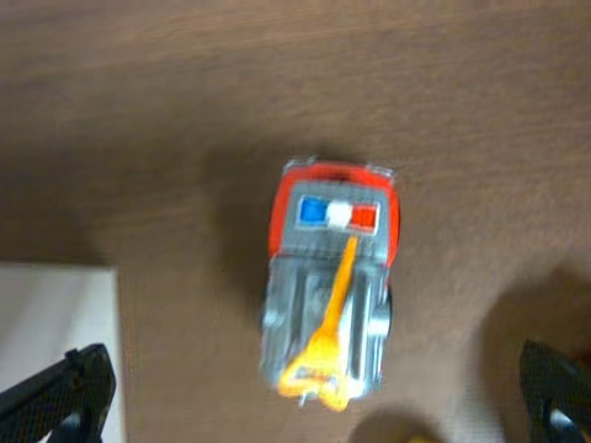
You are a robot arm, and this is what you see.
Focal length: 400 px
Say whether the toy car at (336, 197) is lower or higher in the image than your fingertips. higher
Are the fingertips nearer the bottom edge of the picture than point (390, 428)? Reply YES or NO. NO
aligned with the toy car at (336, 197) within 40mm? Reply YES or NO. YES
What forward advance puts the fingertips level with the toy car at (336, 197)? 72mm
